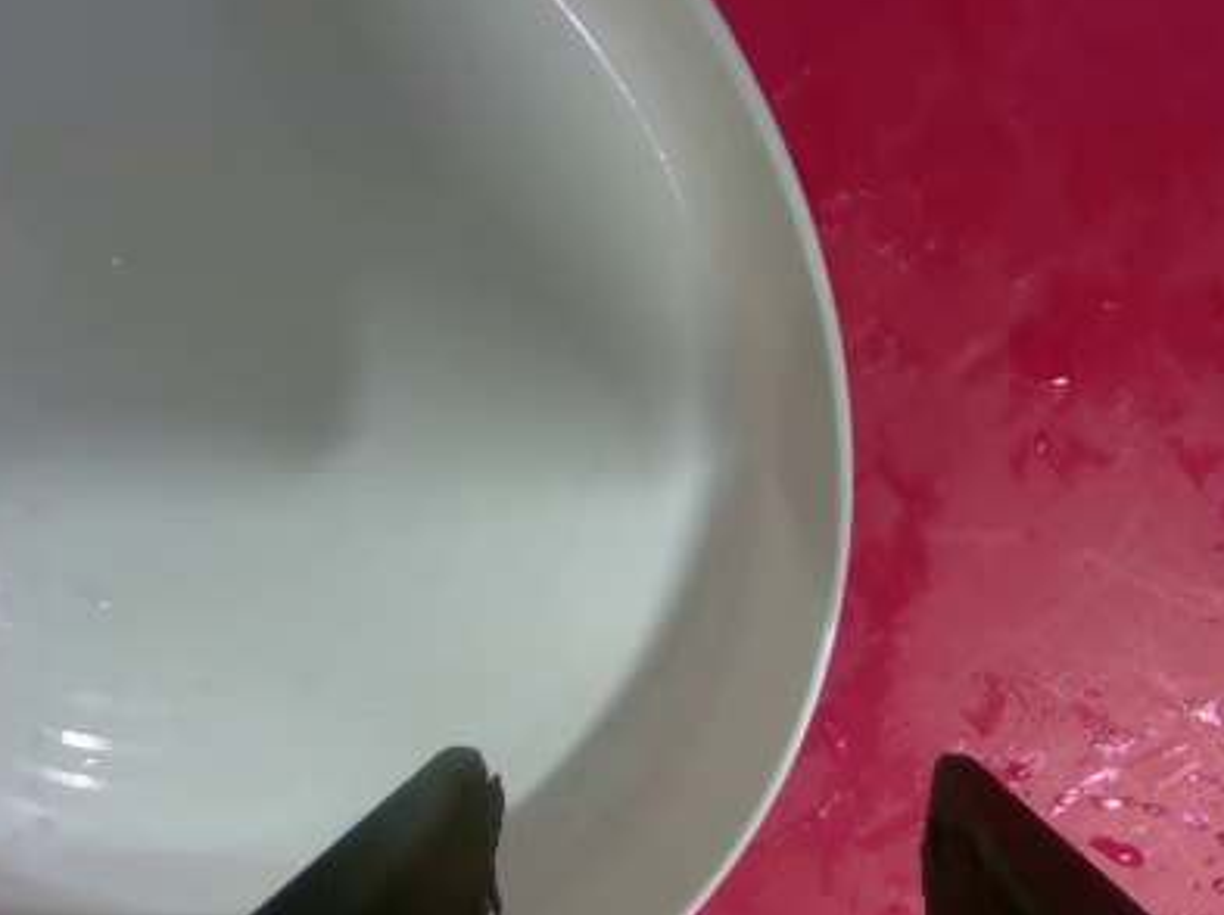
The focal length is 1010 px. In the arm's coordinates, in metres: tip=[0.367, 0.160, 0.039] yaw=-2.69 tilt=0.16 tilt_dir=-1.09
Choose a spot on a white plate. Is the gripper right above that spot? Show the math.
White plate: pixel (375, 480)
Spot straight below the gripper: (703, 606)
Offset right in the picture ≈ -0.043 m
Offset up in the picture ≈ 0.016 m
Picture right, in the arm's axes = (cos(yaw), sin(yaw)) = (cos(-2.69), sin(-2.69)) = (-0.900, -0.436)
Picture up, in the arm's axes = (-sin(yaw), cos(yaw)) = (0.436, -0.900)
Move = offset right · picture right + offset up · picture up = -0.043 · (-0.900, -0.436) + 0.016 · (0.436, -0.900) = (0.046, 0.004) m
Goal = tip + move = (0.367, 0.160) + (0.046, 0.004) = (0.413, 0.164) m
Distance to move = √(0.046² + 0.004²) = 0.046 m
Lined up (within 0.02 m)? 0.046 ≥ 0.02, so no
